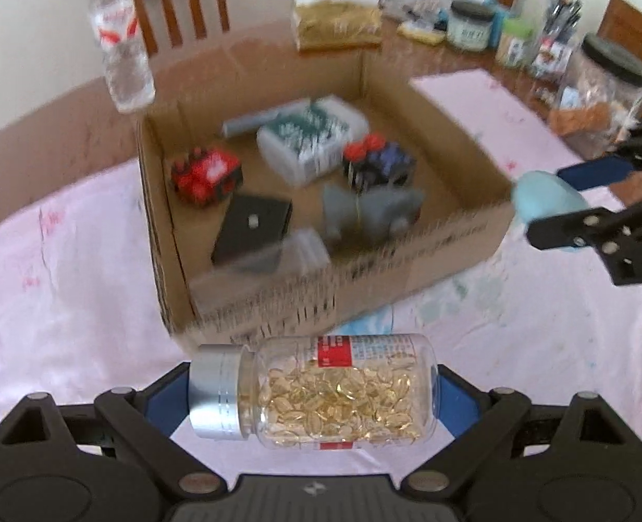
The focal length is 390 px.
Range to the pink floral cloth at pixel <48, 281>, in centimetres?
Estimated at 30.3 cm.
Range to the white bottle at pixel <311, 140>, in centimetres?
Estimated at 31.3 cm.
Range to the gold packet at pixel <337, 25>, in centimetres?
Estimated at 49.8 cm.
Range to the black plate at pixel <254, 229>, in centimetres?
Estimated at 29.6 cm.
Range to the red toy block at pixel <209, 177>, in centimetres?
Estimated at 31.1 cm.
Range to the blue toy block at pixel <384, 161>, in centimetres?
Estimated at 31.0 cm.
